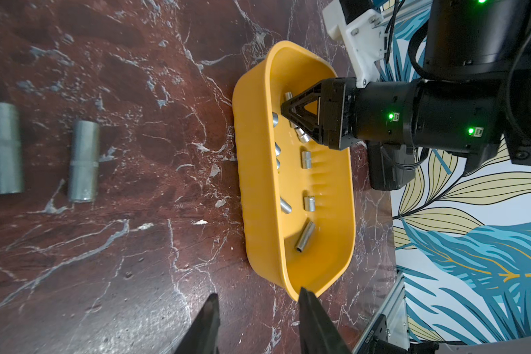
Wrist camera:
Ranked by vertical place in the image, with rank 1 nearest the top edge, which of the slim socket @ (309,227) or the thin socket @ (1,112) has the higher-numbered rank?
the slim socket
Looking through the camera, which side of the slim socket @ (309,227) does the thin socket @ (1,112) sit on, right or left?
left
Would an on-camera flash light the slim socket @ (309,227) more strongly than the thin socket @ (1,112)?
no
When the thin socket @ (1,112) and the slim socket @ (309,227) are slid together sideways, which edge of the slim socket @ (309,227) makes contact, right or left?
left
A scanner reads this picture one horizontal line at a time, beginning with the bottom line. Which of the thin socket @ (1,112) or the slim socket @ (309,227) does it reach first?
the slim socket
When painting this scene from back to front, would the slim socket @ (309,227) be painted before the thin socket @ (1,112)?
yes
